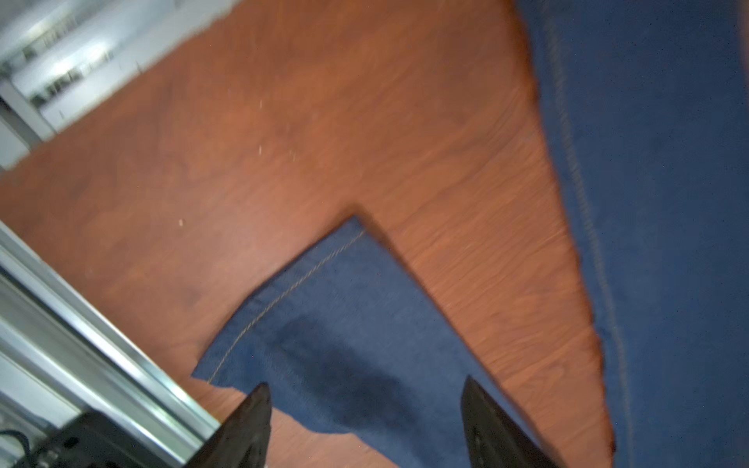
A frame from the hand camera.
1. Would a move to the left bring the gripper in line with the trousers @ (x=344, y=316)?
Yes
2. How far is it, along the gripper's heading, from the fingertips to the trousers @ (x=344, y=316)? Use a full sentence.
Ignoring sideways offset, the trousers @ (x=344, y=316) is ahead of the fingertips along the approach axis by 9.8 centimetres.
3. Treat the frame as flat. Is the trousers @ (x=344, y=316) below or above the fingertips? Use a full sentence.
The trousers @ (x=344, y=316) appears above the fingertips in the frame.
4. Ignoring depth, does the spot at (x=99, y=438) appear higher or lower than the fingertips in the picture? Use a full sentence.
The spot at (x=99, y=438) is lower in the picture.
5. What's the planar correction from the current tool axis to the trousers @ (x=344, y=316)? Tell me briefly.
Shift 1.6 centimetres to the left and 5.1 centimetres down.
